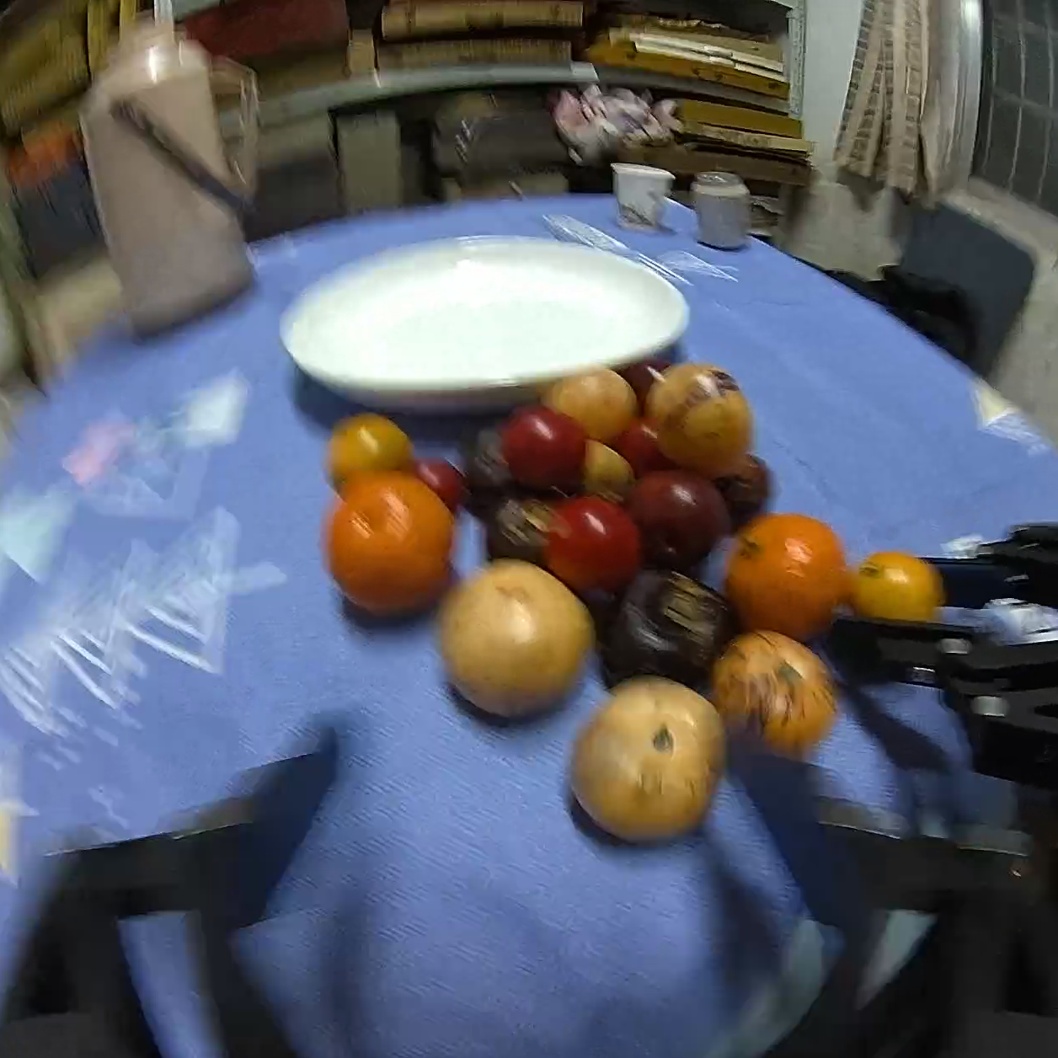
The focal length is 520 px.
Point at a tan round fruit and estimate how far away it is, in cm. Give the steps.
Position in the image: (515, 632)
Endpoints: (459, 586), (565, 693)
Size in the image = √((565 - 459)² + (693 - 586)²) = 151 px
Physical size ≈ 4.4 cm
Distance from the camera = focal length × physical size / size in the image = 520 × 4.4 / 151 = 15.2 cm
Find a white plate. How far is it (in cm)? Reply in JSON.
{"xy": [453, 323], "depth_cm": 32.8}
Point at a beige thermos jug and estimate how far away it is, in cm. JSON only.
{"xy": [191, 202], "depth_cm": 31.5}
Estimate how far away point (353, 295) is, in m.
0.333
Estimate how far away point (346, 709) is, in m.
0.158
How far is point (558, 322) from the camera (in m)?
0.328
